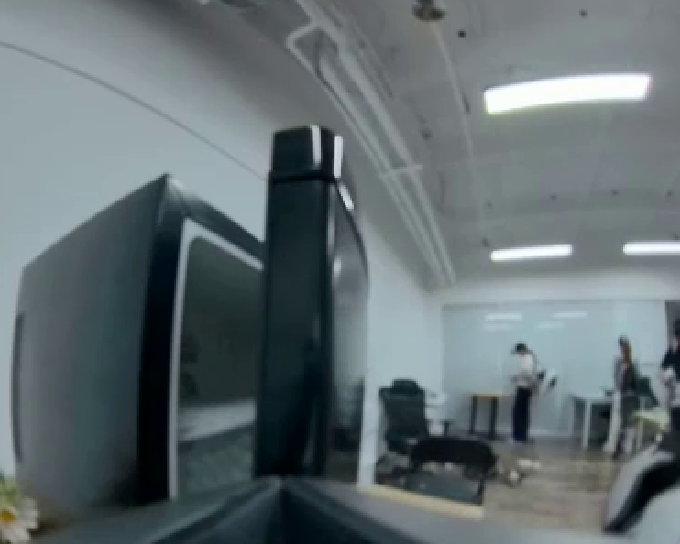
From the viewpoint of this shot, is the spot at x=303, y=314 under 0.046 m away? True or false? false
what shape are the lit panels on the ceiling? They're long rectangles.
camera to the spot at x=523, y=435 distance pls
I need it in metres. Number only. 3.59
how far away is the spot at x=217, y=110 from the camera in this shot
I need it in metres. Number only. 1.33
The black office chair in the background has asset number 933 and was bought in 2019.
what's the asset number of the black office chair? Asset number 933
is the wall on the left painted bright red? No, it's a pale grey-white.
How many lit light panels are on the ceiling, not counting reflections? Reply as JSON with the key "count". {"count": 3}
